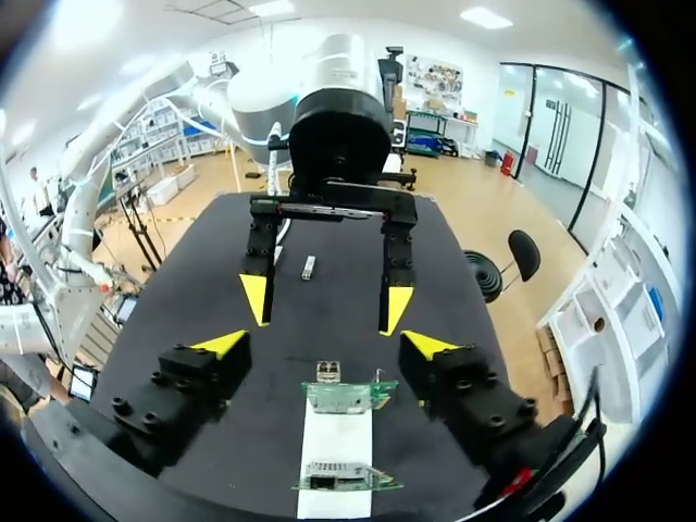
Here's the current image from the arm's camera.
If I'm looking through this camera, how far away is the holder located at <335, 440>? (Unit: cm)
I'd estimate 19.6 centimetres.
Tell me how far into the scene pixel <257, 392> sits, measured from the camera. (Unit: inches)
Approximately 9.7 inches.
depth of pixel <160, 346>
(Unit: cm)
Around 27.9 centimetres.
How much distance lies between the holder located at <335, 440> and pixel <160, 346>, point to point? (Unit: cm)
They're about 30.8 centimetres apart.
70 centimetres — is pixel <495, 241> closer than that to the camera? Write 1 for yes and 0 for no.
0
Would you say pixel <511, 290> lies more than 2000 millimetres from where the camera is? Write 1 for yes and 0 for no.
0
